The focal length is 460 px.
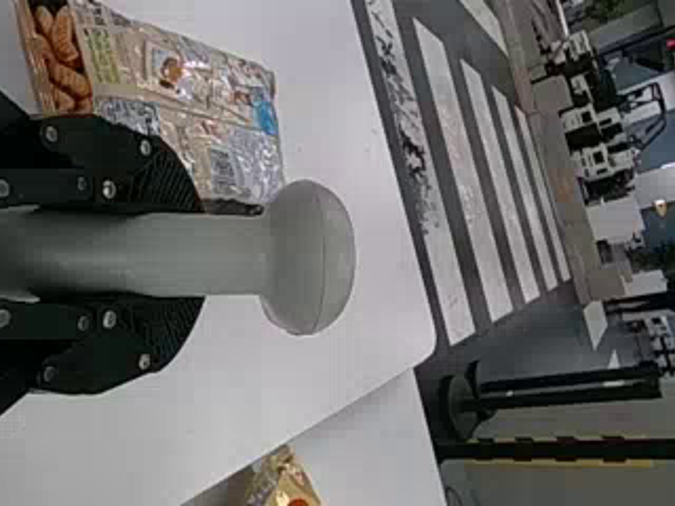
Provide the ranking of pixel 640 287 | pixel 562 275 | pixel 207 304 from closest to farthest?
pixel 207 304 → pixel 562 275 → pixel 640 287

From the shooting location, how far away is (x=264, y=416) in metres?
0.372

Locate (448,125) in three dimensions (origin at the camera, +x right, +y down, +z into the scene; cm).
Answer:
(80.9, -93.2, 331.9)

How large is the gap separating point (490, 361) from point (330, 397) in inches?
104.72

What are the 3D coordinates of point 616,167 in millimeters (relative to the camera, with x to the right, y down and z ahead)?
(5146, -1575, 8286)

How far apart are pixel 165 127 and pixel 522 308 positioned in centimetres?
381.4

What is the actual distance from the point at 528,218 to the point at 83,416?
486.4cm

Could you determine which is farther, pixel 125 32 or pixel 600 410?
pixel 600 410

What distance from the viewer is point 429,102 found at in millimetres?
3105

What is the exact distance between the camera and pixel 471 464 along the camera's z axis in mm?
2255

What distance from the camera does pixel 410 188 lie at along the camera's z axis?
2535mm

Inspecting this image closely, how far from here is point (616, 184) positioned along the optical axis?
8904mm

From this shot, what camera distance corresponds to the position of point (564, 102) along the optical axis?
611.9 cm

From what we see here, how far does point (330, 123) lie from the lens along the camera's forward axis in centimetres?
56.1

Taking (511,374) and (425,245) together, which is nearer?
(425,245)

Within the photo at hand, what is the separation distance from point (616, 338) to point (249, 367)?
934.9cm

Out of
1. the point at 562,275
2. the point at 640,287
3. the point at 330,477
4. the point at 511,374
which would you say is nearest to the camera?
the point at 330,477

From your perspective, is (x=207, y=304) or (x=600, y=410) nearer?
(x=207, y=304)

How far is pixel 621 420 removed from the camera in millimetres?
2132

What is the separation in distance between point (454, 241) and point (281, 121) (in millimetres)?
2512

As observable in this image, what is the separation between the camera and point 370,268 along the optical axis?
54.8 cm

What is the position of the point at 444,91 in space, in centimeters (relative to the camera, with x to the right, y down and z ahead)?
(81.0, -122.7, 345.3)

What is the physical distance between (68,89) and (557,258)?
5.850 meters
